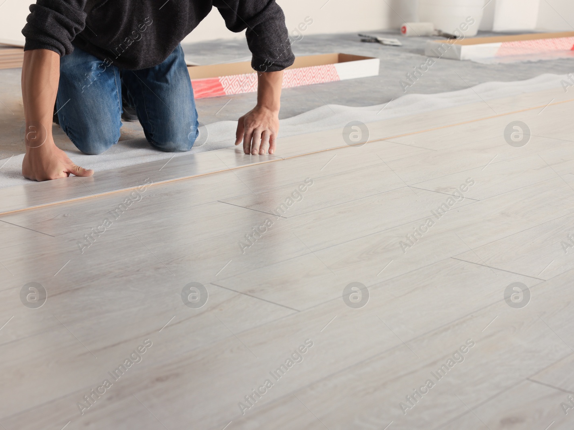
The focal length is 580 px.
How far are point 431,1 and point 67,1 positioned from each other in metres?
6.37

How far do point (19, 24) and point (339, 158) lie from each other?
408 centimetres

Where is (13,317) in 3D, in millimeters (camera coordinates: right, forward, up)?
(-441, 926, -165)

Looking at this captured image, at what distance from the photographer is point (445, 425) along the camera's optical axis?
27.8 inches

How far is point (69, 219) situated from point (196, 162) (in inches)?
22.2

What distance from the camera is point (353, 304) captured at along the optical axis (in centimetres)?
98

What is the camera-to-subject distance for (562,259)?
1162 millimetres

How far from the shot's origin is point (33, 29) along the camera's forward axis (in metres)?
1.45

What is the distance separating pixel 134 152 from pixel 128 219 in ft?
2.27

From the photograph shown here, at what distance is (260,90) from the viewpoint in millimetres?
1890

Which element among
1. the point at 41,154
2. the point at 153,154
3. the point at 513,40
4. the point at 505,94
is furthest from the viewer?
the point at 513,40

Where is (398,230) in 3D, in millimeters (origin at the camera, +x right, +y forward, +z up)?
(248, 1296, -35)

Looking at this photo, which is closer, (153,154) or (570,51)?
(153,154)

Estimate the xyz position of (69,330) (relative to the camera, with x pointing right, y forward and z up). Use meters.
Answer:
(-0.34, 0.89, -0.18)

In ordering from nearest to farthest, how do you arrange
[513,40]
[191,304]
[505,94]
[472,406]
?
[472,406] → [191,304] → [505,94] → [513,40]

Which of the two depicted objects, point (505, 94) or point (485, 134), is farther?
point (505, 94)

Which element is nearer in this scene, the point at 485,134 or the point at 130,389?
the point at 130,389

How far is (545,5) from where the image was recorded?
27.1ft

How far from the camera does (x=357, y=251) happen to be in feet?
3.91

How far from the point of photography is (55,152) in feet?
5.34

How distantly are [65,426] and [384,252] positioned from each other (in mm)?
703

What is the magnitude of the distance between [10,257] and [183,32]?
101 cm

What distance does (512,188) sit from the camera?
1585mm
